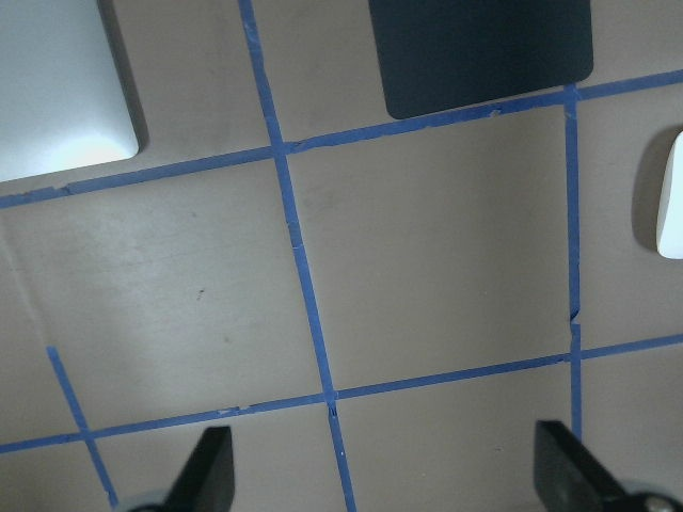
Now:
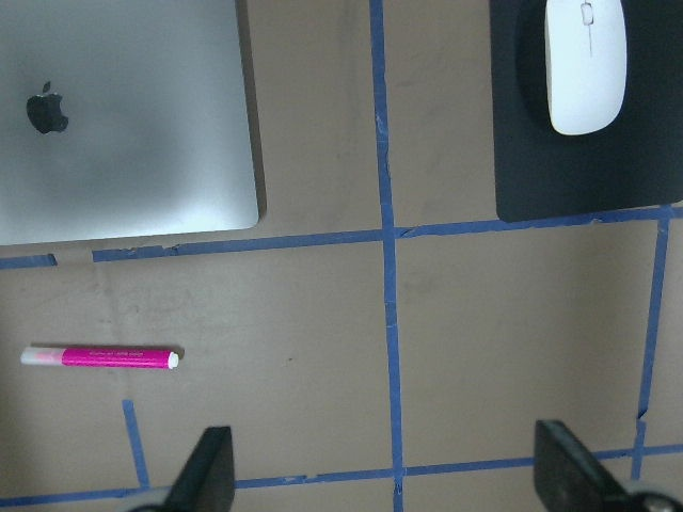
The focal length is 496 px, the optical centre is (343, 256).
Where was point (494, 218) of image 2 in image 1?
[386, 120]
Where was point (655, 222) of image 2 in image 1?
[561, 107]
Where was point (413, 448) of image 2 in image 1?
[341, 371]
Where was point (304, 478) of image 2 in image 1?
[237, 410]
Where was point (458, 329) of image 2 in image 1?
[367, 243]
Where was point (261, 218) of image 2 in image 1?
[143, 146]
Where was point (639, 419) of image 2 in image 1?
[572, 321]
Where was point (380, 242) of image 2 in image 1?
[271, 160]
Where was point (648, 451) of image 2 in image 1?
[586, 355]
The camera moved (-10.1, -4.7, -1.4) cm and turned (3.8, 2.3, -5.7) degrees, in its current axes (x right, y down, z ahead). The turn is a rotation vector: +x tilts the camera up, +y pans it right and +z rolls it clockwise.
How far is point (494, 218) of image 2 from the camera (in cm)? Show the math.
Match in image 1: (386, 120)
Lens distortion: small
With the camera's turn undone = (386, 120) rotated by (-3.8, -2.3, 5.7) degrees = (377, 159)
Shift in x = 377 - 494 = -117 px
Pixels from centre = 377 - 343 = 34 px
Depth = (focal length × move right - pixels from centre × move ahead) / shift = (496 × (-10.1) - 34 × (-1.4)) / (-117) = (-5009.6 - (-47.6)) / (-117) = -4962 / (-117) = 42.4 cm
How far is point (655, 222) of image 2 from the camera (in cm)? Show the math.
Match in image 1: (561, 107)
Lens distortion: small
With the camera's turn undone = (561, 107) rotated by (-3.8, -2.3, 5.7) degrees = (546, 165)
Shift in x = 546 - 655 = -109 px
Pixels from centre = 546 - 343 = 203 px
Depth = (focal length × move right - pixels from centre × move ahead) / shift = (496 × (-10.1) - 203 × (-1.4)) / (-109) = (-5009.6 - (-284.2)) / (-109) = -4725.4 / (-109) = 43.4 cm
